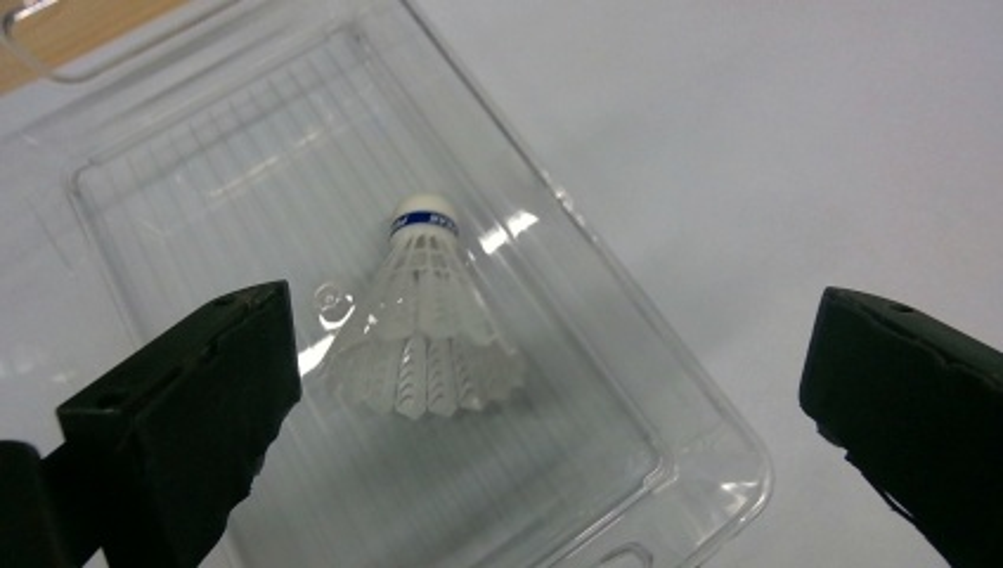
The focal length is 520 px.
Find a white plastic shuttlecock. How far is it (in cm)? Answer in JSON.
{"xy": [422, 358], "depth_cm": 19.8}
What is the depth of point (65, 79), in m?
0.247
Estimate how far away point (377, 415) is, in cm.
19.4
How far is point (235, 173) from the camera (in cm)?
22.9
